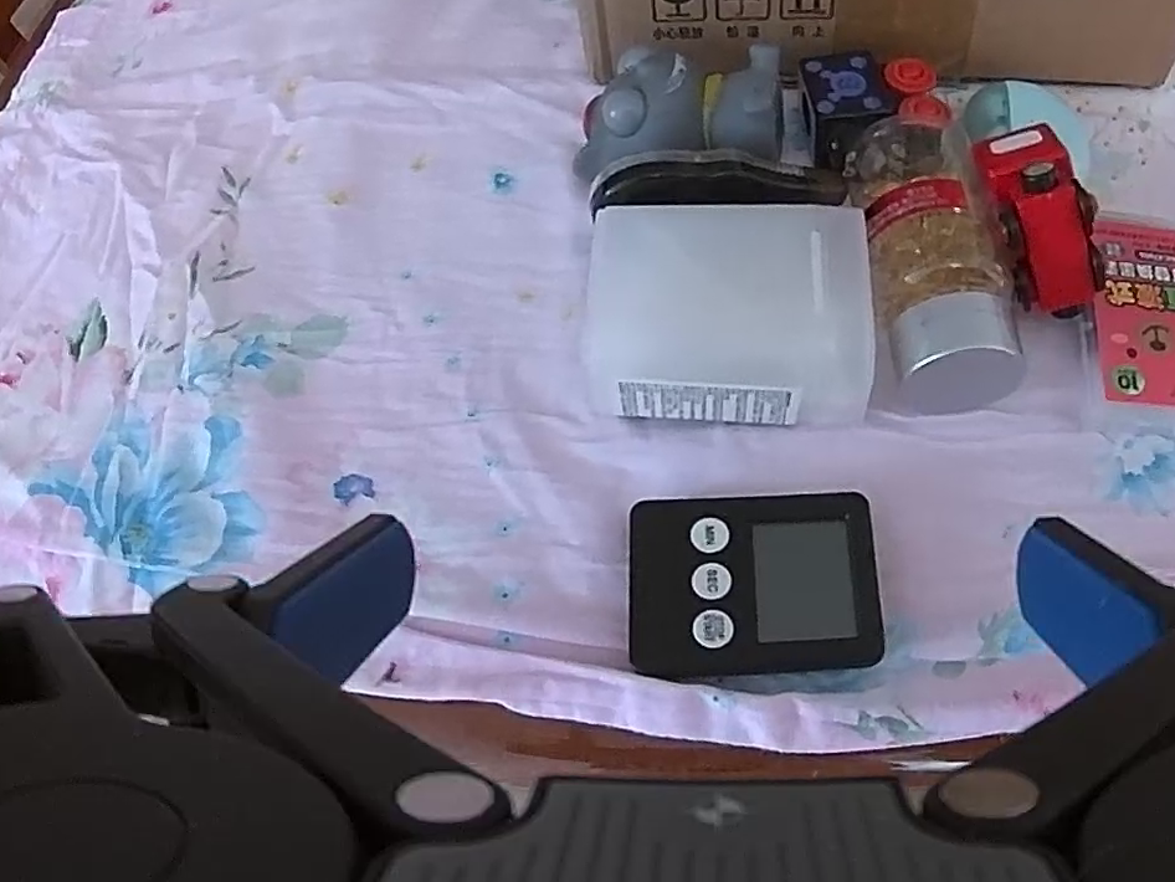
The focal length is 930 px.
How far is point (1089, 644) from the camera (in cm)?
11.0
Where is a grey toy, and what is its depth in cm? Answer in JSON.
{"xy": [648, 107], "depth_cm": 31.1}
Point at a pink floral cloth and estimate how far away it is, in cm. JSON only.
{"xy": [247, 281], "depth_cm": 30.9}
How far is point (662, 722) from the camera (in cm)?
22.7
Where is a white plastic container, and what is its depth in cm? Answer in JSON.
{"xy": [724, 314], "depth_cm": 25.8}
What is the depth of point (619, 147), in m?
0.32
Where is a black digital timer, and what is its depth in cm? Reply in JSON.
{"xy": [738, 584], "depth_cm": 24.6}
